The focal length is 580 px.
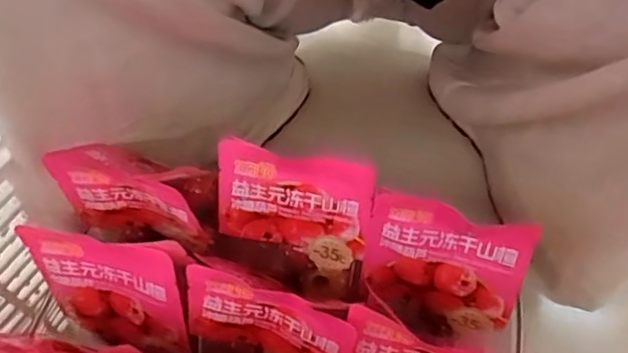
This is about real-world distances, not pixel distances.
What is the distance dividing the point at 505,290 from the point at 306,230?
0.345 feet

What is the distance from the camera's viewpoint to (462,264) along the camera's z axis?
0.294m

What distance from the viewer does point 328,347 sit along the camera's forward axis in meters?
0.261

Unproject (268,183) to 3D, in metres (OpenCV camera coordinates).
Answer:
(-0.023, 0.004, 0.299)

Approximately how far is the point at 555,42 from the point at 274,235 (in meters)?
0.167

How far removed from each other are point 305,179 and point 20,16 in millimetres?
143

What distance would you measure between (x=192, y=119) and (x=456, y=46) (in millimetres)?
233

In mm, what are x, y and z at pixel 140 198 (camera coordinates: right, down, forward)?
(-91, 12, 307)

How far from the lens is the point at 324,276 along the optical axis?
12.89 inches

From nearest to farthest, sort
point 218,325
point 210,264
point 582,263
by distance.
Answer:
point 210,264 → point 218,325 → point 582,263

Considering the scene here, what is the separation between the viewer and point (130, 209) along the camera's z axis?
31.8 centimetres

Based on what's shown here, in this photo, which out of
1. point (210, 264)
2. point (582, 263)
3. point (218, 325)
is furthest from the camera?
point (582, 263)

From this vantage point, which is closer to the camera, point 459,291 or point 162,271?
point 162,271

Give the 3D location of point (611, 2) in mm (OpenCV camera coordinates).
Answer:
(106, -62, 208)

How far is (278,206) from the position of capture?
1.000ft

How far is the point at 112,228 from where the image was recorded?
0.334 metres

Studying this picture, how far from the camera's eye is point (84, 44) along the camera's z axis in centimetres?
26.2

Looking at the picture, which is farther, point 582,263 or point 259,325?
point 582,263

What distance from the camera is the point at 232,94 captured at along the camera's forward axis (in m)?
0.420

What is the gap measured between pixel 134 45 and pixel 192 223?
0.307ft

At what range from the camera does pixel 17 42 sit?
232mm

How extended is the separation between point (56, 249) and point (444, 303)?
0.652ft

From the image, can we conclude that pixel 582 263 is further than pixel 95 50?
Yes
